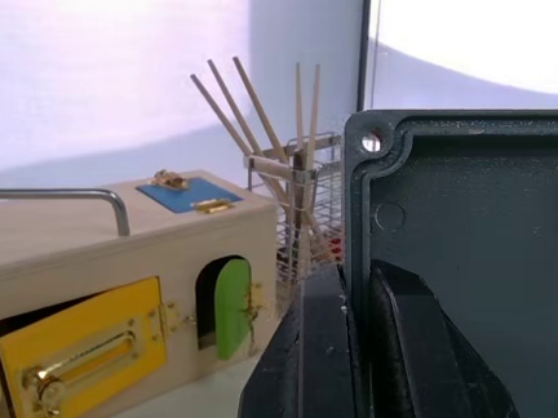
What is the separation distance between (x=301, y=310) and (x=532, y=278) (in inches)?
2.26

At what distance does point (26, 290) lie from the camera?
30.8 centimetres

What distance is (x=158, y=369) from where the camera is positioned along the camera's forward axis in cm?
37.3

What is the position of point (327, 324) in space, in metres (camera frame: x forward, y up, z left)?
(0.072, -0.017, -0.007)

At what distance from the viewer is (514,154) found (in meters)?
0.102

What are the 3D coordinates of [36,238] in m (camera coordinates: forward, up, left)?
(0.336, -0.019, 0.157)

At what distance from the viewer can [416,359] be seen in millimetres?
64

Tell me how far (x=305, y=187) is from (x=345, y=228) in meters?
0.374

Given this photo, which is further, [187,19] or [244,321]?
[187,19]

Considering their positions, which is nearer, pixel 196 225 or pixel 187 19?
pixel 196 225

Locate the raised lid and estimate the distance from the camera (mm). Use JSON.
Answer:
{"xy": [537, 318], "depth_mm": 104}

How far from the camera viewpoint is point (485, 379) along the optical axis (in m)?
0.064

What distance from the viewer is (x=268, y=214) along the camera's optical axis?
0.408 metres

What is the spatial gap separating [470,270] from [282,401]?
0.059 m

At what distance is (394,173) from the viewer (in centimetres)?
10.2

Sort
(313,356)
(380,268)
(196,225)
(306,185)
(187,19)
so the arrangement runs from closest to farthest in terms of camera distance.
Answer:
1. (313,356)
2. (380,268)
3. (196,225)
4. (306,185)
5. (187,19)

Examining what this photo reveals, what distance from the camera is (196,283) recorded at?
0.378 metres

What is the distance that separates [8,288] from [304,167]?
0.284 metres
